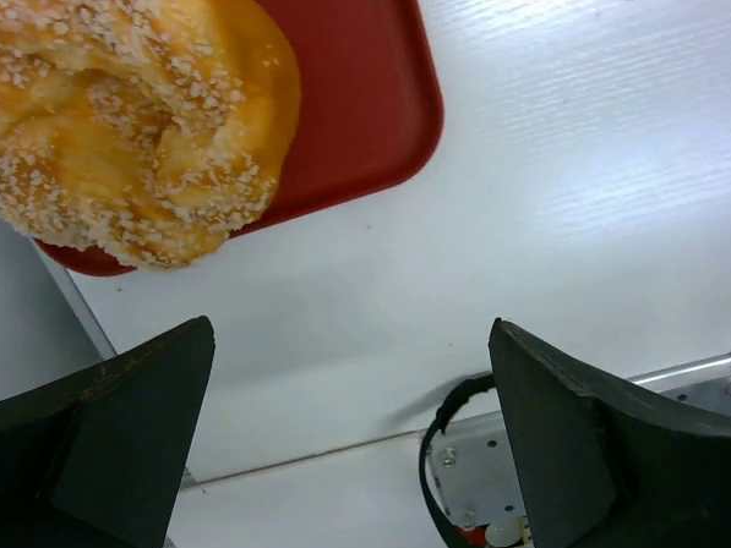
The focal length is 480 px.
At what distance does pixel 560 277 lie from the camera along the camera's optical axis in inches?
10.63

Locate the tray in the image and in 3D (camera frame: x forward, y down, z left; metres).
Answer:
(367, 115), at (0.235, -0.078, -0.001)

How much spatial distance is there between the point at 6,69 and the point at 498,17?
0.196 meters

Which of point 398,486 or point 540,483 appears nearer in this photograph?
point 540,483

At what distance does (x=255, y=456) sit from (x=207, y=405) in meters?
0.051

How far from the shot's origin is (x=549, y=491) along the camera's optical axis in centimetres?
10.2

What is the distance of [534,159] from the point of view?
244 mm

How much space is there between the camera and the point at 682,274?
0.881 feet

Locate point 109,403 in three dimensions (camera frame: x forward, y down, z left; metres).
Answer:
(0.092, 0.025, 0.049)

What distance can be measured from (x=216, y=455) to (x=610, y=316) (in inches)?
10.57

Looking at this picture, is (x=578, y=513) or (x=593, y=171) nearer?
(x=578, y=513)

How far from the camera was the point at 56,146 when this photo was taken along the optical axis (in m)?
0.174

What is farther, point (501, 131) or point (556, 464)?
point (501, 131)

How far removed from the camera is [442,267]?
10.56 inches

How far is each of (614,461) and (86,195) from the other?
18.2 cm

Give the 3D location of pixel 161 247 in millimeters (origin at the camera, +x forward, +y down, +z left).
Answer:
(181, -10, 77)

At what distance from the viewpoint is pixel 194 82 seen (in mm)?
153

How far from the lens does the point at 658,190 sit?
25.0cm
